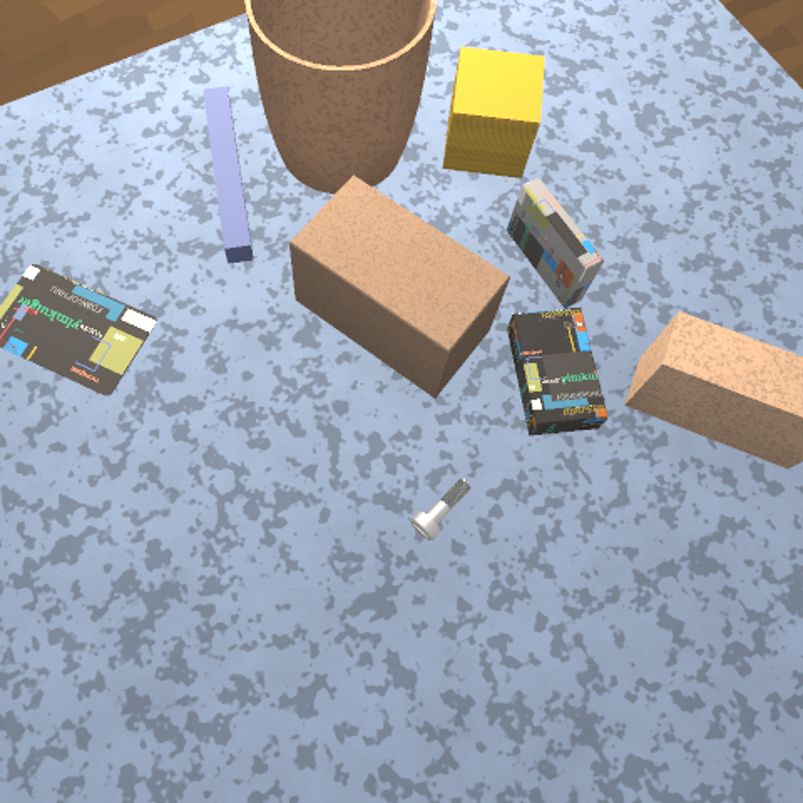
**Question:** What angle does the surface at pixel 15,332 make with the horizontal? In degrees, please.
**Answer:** 0 deg

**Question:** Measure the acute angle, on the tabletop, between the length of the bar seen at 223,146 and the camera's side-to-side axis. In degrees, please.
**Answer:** 79 deg

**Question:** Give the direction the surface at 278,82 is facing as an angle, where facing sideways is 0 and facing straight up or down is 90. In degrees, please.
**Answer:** 1 deg

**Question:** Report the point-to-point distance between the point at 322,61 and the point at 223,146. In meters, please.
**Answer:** 0.083 metres

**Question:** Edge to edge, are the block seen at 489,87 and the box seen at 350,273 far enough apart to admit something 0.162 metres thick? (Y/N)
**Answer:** N

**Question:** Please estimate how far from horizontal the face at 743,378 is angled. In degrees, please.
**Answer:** 0 deg

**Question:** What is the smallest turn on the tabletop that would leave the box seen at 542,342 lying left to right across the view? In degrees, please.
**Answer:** 82 deg

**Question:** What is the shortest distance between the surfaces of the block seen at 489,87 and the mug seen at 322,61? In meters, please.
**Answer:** 0.019 metres

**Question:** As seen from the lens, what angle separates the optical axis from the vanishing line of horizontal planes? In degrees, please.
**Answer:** 68 deg

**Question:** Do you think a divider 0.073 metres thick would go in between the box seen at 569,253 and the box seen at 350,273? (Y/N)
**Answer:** N

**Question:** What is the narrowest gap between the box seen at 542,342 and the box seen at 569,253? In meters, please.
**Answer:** 0.008 metres

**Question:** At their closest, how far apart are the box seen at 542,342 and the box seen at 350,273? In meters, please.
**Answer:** 0.010 metres

